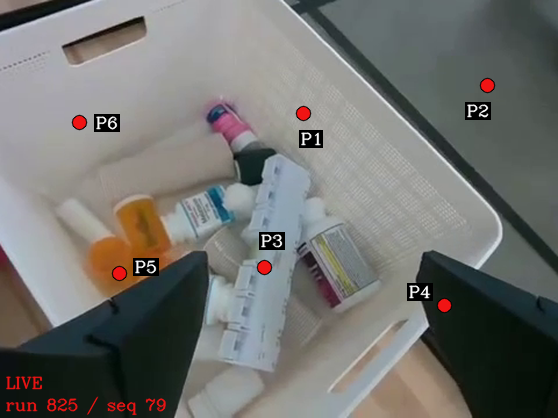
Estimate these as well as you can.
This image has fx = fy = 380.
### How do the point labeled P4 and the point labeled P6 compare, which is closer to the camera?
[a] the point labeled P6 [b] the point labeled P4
b

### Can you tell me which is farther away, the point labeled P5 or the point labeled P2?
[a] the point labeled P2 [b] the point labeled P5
a

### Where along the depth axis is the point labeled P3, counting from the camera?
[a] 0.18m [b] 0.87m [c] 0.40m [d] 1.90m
c

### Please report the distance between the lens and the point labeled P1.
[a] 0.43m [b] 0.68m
a

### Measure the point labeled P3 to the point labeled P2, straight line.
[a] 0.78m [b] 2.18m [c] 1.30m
b

